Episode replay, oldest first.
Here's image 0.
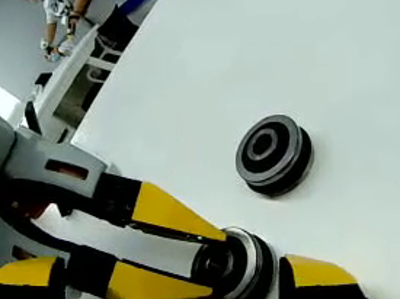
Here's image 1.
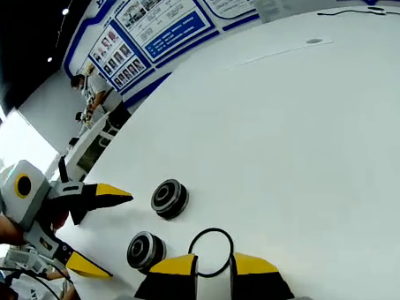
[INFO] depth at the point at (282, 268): 4 inches.
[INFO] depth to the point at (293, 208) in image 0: 6 inches.
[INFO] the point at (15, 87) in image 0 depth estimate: 141 inches.
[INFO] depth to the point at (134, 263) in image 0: 5 inches.
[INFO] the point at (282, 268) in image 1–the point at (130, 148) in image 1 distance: 17 inches.
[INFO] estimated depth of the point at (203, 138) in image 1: 11 inches.
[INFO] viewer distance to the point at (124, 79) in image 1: 119 inches.
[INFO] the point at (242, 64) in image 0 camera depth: 10 inches.
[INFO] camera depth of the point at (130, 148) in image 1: 17 inches.
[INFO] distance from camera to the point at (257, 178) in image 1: 7 inches.
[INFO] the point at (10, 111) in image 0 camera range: 141 inches.
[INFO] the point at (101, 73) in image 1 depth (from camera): 121 inches.
